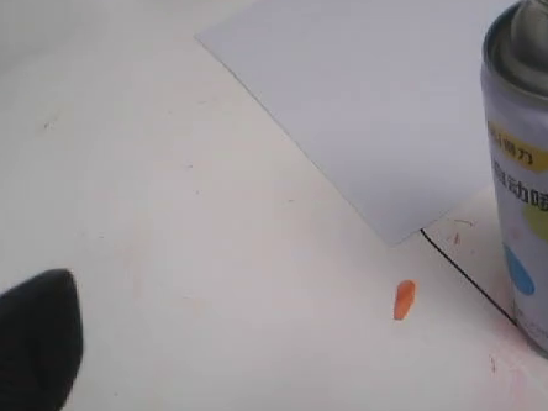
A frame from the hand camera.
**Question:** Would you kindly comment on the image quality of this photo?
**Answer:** The photo is brightly and softly lit but a little soft in focus, with the dark shape at the lower left looking blurry.

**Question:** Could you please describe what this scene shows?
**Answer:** A pale, slightly marked surface holds a plain sheet of paper, with a spray-type can standing at the right edge. A small orange piece lies on the surface near a thin dark line, and a dark rounded shape pokes in at the lower left.

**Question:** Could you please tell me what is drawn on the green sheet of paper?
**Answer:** The sheet is white or pale grey, and looks blank.

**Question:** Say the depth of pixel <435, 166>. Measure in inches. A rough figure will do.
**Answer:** Estimated at 13 inches.

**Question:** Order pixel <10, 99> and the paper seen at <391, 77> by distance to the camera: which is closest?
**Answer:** The paper seen at <391, 77>, it seems.

